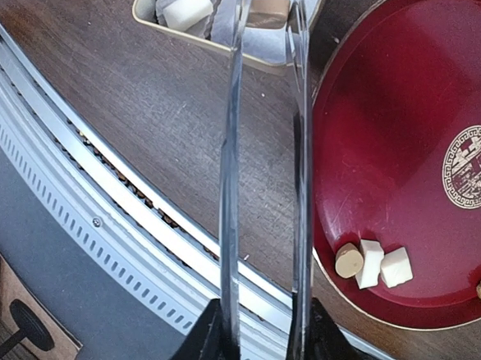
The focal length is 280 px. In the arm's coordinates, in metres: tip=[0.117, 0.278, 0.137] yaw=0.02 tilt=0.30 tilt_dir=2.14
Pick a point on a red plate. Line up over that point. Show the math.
Red plate: pixel (417, 103)
Spot straight below the gripper: (290, 205)
Error right in the image ≈ 0.098 m
Error up in the image ≈ 0.079 m
Image right, in the arm's axes = (cos(yaw), sin(yaw)) = (cos(0.02), sin(0.02)) = (1.000, 0.020)
Image up, in the arm's axes = (-sin(yaw), cos(yaw)) = (-0.020, 1.000)
Move = error right * image right + error up * image up = 0.098 * (1.000, 0.020) + 0.079 * (-0.020, 1.000) = (0.096, 0.081) m
Target = tip + move = (0.117, 0.278) + (0.096, 0.081) = (0.213, 0.359) m
Length of the move = sqrt(0.096^2 + 0.081^2) = 0.126 m
Already lined up (within 0.02 m)? 0.126 >= 0.02, so no
